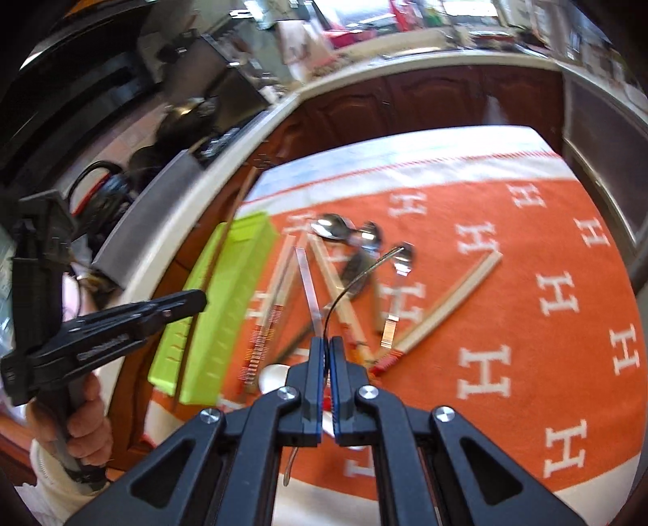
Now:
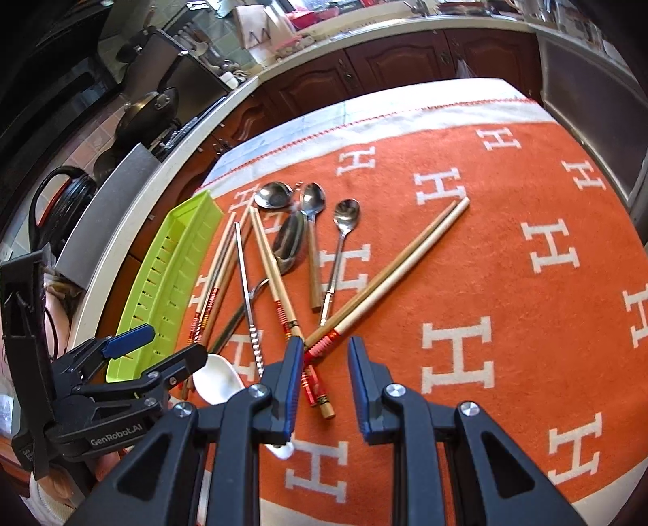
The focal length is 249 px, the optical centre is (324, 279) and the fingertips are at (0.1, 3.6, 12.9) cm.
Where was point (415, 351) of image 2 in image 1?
[455, 368]
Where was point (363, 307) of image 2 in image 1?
[421, 334]
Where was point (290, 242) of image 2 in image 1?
[354, 273]
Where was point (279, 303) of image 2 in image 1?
[345, 325]
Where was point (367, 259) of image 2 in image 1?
[420, 296]
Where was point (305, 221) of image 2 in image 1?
[367, 256]
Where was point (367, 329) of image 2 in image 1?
[421, 351]
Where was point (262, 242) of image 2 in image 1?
[325, 269]
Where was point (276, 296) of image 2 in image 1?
[342, 319]
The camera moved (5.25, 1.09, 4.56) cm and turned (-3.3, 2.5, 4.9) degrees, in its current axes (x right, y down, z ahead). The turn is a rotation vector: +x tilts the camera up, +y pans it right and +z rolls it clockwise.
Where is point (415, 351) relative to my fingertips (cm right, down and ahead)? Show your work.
In image 1: (455, 368)
Lens distortion: too large to triangulate
Estimated depth ≈ 14.4 cm
Right of the camera ≈ 5.7 cm
Down from the camera ≈ 4.5 cm
Offset = (right, down, depth) - fingertips = (5.7, 4.5, 14.4) - (0.1, 3.6, 12.9) = (5.6, 0.9, 1.5) cm
Between the fingers? no
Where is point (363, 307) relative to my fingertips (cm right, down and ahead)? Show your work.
In image 1: (421, 334)
Lens distortion: too large to triangulate
Estimated depth ≈ 16.6 cm
Right of the camera = (x - centre x) · depth / focal length = (363 - 324) · 16.6 / 249 = 2.6 cm
Down from the camera = (y - centre y) · depth / focal length = (307 - 279) · 16.6 / 249 = 1.9 cm
Offset = (right, down, depth) - fingertips = (2.6, 1.9, 16.6) - (0.1, 3.6, 12.9) = (2.5, -1.7, 3.7) cm
Between the fingers? no
